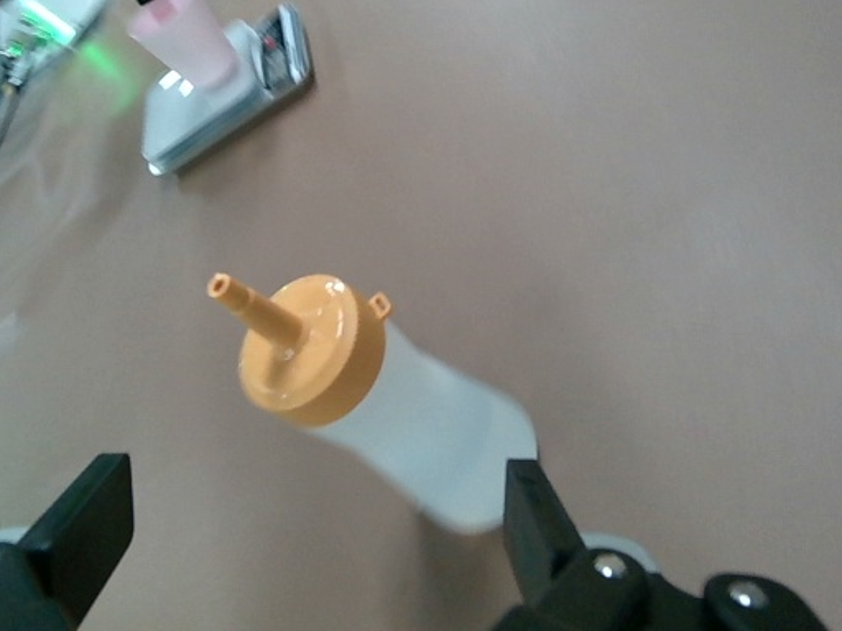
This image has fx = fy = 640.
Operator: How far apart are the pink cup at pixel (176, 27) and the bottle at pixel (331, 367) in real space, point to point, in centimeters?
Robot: 47.1 centimeters
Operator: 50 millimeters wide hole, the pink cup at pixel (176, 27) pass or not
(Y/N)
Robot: N
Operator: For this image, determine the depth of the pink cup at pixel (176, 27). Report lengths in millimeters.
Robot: 582 millimeters
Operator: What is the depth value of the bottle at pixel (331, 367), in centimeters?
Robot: 20.9 centimeters
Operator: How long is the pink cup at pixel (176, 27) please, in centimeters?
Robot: 9.7 centimeters
